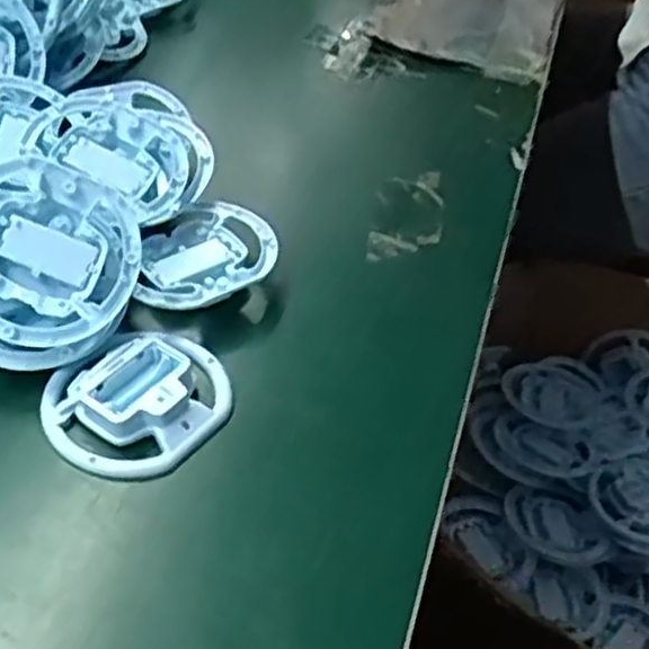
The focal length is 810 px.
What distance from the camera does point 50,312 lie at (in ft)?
1.475

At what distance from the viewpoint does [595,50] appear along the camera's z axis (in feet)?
3.078

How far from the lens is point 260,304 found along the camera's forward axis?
1.754ft

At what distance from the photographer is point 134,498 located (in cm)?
40.3

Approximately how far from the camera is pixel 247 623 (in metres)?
0.359

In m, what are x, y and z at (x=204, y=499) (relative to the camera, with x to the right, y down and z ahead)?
(-0.062, 0.091, 0.409)

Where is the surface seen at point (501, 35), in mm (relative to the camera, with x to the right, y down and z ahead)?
(150, -248, 788)

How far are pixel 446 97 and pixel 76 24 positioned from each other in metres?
0.300

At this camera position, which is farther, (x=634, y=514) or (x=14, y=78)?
(x=634, y=514)

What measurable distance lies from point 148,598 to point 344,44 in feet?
1.831

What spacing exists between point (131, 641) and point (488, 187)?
1.394 feet

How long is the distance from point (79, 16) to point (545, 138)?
529mm

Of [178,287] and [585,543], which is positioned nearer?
[178,287]

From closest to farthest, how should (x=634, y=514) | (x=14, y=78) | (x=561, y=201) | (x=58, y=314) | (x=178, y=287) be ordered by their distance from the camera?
(x=58, y=314) → (x=178, y=287) → (x=14, y=78) → (x=634, y=514) → (x=561, y=201)

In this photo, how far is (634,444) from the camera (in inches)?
36.49

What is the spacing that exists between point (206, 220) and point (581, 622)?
0.564 meters

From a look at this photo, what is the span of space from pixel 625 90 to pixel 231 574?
0.738m

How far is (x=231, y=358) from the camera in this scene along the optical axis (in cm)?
48.7

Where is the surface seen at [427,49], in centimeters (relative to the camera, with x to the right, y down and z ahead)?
(8.3, -23.0, 75.3)

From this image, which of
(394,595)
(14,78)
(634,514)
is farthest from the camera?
(634,514)

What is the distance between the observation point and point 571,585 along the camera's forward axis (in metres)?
0.852

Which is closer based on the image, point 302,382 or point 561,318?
point 302,382

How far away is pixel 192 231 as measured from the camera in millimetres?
553
